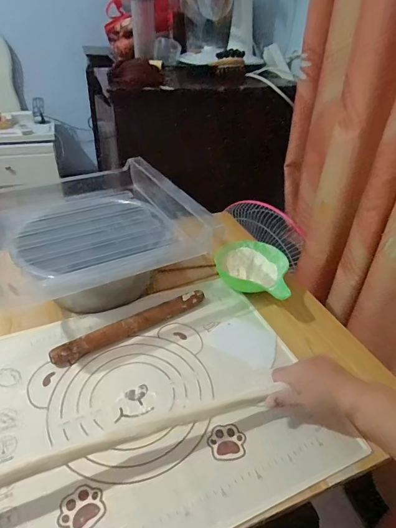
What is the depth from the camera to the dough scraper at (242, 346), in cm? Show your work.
Edge pixels: (211, 331), (274, 362)
Physical span across the view ≈ 12.1 cm
Span in the image = √((274 − 211)² + (362 − 331)²) = 70 px
Focal length ≈ 350 px
Distance from the camera = focal length × physical span / span in the image = 350 × 12.1 / 70 = 60.5 cm
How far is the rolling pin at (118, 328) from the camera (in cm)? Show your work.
Edge pixels: (50, 362), (202, 292)
Physical span across the view ≈ 29.1 cm
Span in the image = √((202 − 50)² + (362 − 292)²) = 167 px
Distance from the camera = focal length × physical span / span in the image = 350 × 29.1 / 167 = 61.0 cm
